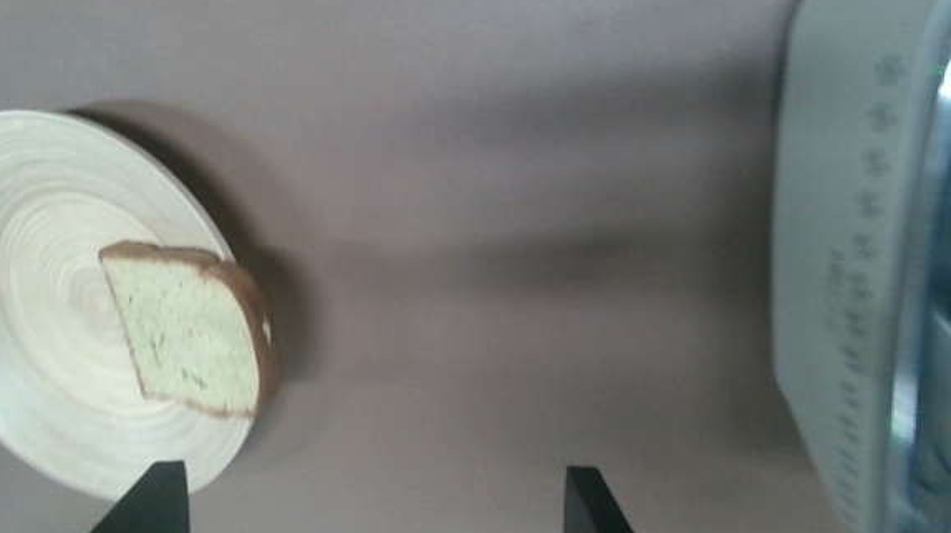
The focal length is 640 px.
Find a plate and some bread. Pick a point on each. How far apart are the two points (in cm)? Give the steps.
Plate: at (17, 199), depth: about 45.9 cm
Bread: at (191, 307), depth: about 40.4 cm
Offset in the image plane: about 16.4 cm
Depth offset = 45.9 - 40.4 = 5.5 cm
Total distance = sqrt(offset in the image plane^2 + depth offset^2) = sqrt(16.4^2 + 5.5^2) = 17.3 cm
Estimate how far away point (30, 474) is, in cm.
59.2
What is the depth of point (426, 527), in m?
0.475
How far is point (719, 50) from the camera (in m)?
0.321
